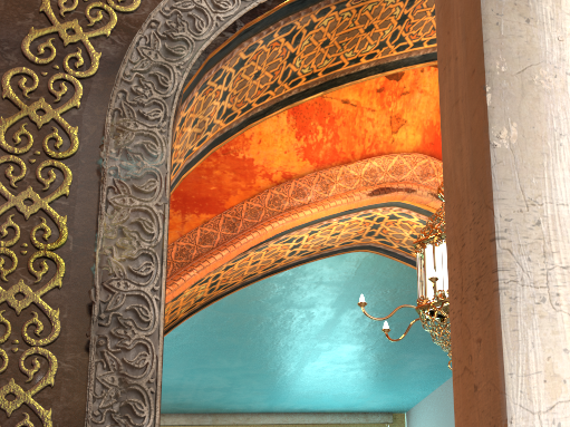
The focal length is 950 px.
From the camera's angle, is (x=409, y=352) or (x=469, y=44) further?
(x=409, y=352)

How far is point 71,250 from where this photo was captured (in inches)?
148

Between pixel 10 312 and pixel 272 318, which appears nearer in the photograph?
pixel 10 312

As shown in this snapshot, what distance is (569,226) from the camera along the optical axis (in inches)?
65.8

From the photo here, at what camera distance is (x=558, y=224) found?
1.67 metres

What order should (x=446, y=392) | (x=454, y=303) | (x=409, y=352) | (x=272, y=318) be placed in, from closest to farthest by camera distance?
(x=454, y=303) → (x=272, y=318) → (x=409, y=352) → (x=446, y=392)

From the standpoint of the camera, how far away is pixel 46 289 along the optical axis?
3669 mm

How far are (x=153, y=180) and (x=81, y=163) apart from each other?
27 centimetres

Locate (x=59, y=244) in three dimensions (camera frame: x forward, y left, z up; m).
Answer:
(3.74, 0.73, -0.12)

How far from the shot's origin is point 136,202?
3743 mm

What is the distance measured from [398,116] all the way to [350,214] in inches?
33.5

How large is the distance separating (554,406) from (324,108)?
6.13m

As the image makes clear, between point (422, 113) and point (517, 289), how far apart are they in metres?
6.15

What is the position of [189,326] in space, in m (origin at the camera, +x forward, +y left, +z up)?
(10.88, 0.96, -1.20)

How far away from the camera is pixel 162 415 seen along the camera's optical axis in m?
14.5

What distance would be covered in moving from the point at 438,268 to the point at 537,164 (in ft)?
15.4

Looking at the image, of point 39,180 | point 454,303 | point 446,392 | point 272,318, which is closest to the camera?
point 454,303

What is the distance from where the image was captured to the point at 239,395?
44.9 feet

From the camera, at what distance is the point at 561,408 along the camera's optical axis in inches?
60.0

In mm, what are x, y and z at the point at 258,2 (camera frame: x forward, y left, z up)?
(4197, 101, 837)

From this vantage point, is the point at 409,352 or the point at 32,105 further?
the point at 409,352

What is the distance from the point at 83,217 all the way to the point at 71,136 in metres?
0.31

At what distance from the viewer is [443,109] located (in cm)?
199
